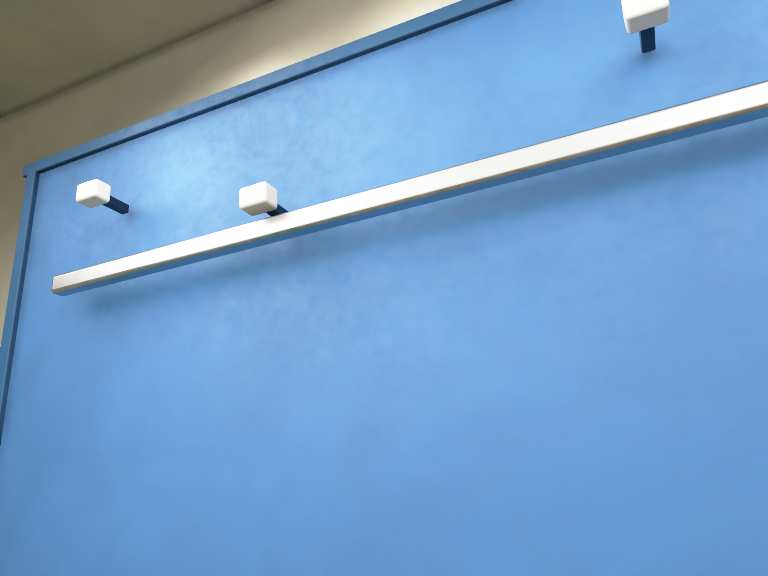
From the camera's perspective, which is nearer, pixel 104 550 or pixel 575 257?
pixel 575 257

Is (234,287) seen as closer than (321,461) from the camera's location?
No

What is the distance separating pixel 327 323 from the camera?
1.29 m

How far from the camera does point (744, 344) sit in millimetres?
959

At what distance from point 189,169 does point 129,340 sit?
462 millimetres

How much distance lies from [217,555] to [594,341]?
0.85 meters

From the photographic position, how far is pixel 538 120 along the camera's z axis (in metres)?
1.22

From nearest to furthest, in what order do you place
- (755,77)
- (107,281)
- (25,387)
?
(755,77) → (107,281) → (25,387)

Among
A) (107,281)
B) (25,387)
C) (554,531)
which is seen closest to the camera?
(554,531)

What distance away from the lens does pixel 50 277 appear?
170.9 centimetres

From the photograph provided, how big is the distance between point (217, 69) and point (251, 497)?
58.26 inches

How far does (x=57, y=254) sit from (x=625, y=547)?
1.59m

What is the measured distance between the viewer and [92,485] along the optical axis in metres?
1.43

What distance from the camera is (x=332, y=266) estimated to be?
52.15 inches

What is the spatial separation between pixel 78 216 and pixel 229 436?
0.85 meters

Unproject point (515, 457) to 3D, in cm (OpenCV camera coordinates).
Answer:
(22.6, 29.1, 105.5)

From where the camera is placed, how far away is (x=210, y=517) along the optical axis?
1.27m

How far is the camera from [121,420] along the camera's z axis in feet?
4.76

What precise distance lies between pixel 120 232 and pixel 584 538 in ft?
4.39

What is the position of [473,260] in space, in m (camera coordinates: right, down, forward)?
(0.174, -0.053, 1.191)

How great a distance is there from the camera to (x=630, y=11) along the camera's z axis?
104.1 centimetres

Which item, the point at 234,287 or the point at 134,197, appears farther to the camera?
the point at 134,197

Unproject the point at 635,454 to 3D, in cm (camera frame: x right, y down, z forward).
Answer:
(40.1, 26.6, 97.9)
